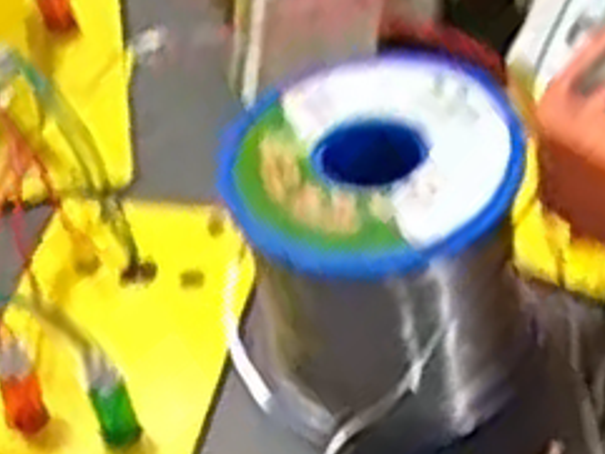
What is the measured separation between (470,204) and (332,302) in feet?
0.168

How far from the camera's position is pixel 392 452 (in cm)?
36.6

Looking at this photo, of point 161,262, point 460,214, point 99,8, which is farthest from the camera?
point 99,8

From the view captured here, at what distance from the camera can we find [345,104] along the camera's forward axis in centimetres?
35.6

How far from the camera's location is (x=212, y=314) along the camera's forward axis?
393mm

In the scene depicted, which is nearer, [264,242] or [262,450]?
[264,242]

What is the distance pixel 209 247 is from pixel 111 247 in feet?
0.083

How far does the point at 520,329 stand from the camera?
0.356 meters

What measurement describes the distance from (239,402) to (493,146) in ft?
0.307

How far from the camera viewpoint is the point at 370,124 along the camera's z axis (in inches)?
13.65

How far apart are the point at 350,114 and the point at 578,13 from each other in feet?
0.291

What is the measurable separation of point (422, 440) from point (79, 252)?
0.350ft

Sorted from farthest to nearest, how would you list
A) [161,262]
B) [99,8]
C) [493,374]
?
[99,8], [161,262], [493,374]

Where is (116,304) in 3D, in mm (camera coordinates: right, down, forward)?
(-47, 20, 402)

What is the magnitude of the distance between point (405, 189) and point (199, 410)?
81 mm

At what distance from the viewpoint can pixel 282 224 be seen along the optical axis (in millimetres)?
333

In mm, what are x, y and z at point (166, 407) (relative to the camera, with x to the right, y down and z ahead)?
(-32, 42, 371)

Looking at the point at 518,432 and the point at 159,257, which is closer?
the point at 518,432

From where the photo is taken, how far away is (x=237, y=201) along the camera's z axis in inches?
13.36

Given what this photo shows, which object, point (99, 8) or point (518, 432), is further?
point (99, 8)

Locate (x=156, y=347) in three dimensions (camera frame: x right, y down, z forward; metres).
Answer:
(-0.035, 0.029, 0.388)

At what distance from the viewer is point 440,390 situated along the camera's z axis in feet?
1.175

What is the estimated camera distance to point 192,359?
1.260 ft
